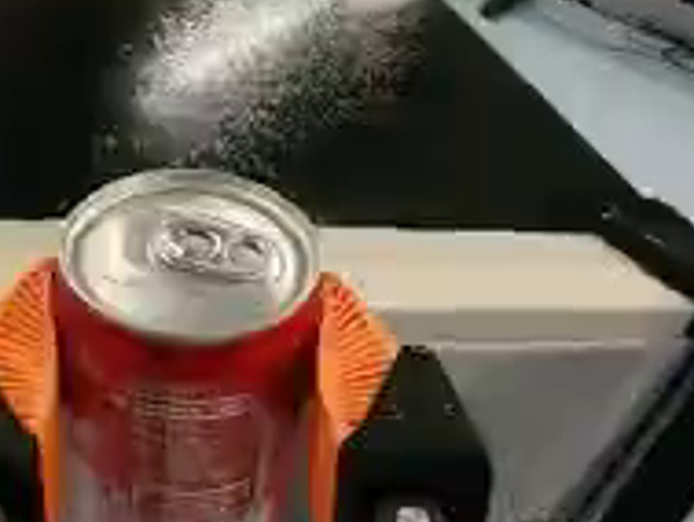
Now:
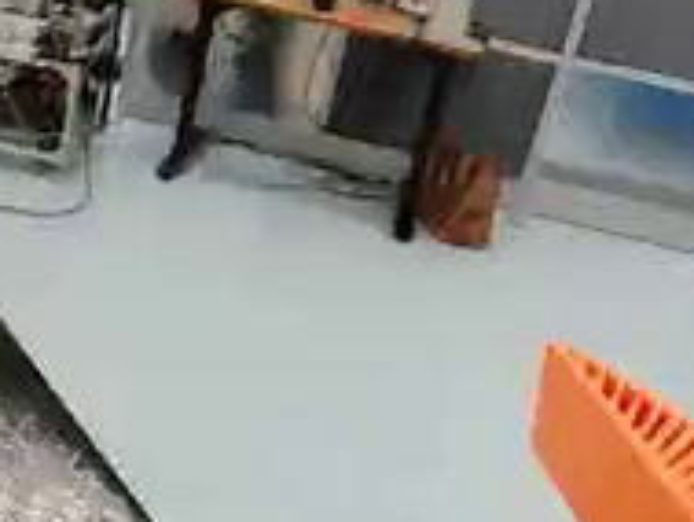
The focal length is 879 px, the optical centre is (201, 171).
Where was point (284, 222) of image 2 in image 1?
[615, 83]
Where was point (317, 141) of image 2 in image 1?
[669, 8]
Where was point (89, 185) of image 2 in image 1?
hidden
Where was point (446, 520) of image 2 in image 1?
out of view
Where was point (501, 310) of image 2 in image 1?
out of view
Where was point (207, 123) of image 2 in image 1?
out of view
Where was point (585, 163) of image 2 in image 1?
out of view
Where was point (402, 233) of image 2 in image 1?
out of view
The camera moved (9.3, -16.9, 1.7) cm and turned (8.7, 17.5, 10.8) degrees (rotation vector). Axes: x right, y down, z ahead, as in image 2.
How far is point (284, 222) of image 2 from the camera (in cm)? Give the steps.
In image 1: (615, 83)
Lens distortion: small
With the camera's turn undone = (615, 83) rotated by (-8.7, -17.5, -10.8) degrees = (310, 174)
Parallax in y = 174 - 222 = -48 px
Pixels from centre = 174 - 171 = 3 px
Depth = (focal length × move down - pixels from centre × move ahead) / parallax = (879 × (-16.9) - 3 × 1.7) / (-48) = (-14855.1 - 5.1) / (-48) = -14860.2 / (-48) = 309.6 cm
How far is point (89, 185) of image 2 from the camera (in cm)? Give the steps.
In image 1: hidden, so can't triangulate
Estimated depth ≈ 308.2 cm
